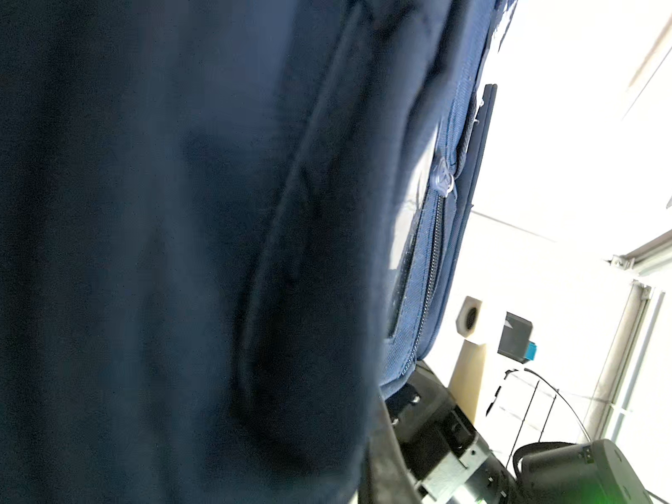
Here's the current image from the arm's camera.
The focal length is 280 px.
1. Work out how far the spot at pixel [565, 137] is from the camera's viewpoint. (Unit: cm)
~44.0 centimetres
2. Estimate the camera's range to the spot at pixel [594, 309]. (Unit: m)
~0.650 metres
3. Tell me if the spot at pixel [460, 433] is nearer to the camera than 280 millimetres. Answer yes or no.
yes
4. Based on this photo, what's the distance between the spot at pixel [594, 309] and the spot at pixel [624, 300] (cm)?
~6.5 centimetres
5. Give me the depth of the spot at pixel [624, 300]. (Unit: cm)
~63.0 centimetres
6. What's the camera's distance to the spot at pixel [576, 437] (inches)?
~23.9 inches
